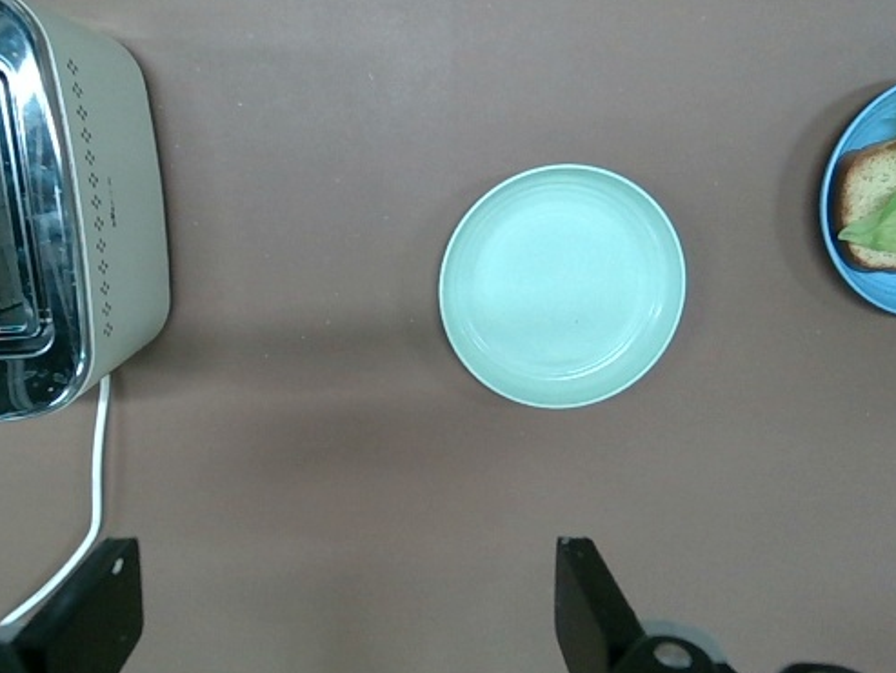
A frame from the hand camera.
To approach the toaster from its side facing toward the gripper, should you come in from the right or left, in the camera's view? right
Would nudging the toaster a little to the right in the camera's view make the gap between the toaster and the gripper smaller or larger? smaller
